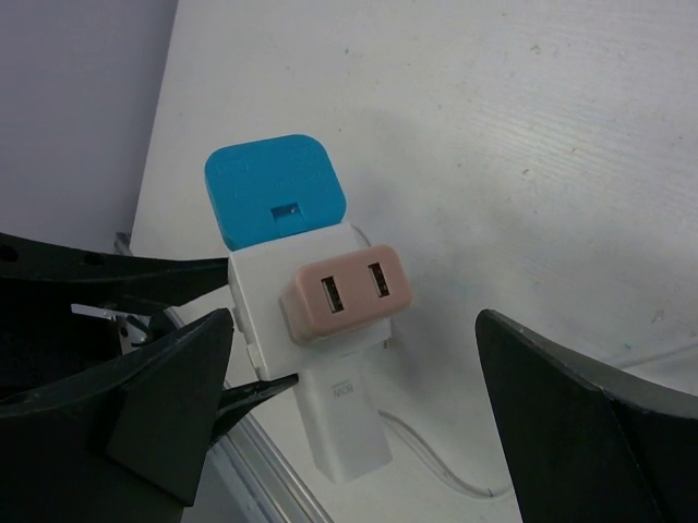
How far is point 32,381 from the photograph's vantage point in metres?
0.173

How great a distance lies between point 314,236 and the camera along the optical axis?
19.9 centimetres

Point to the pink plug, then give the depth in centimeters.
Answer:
(347, 291), 15.3 centimeters

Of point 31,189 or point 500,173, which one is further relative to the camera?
point 31,189

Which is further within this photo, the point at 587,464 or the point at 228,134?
the point at 228,134

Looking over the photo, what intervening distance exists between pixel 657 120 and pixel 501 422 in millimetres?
173

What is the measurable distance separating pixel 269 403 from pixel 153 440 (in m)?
0.337

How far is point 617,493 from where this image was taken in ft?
0.228

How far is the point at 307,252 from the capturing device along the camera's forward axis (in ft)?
0.639

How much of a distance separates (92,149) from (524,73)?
23.58 inches

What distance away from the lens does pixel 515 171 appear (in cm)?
25.0

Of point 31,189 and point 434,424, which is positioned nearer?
point 434,424

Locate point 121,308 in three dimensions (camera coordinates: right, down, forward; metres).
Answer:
(-0.124, 0.021, 0.223)

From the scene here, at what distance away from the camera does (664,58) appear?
201 millimetres

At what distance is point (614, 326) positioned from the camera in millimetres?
214

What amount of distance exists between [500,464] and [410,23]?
11.79 inches

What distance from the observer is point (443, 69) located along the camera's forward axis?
0.284 meters

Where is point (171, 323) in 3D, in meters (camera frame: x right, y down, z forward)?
(-0.244, 0.072, 0.561)
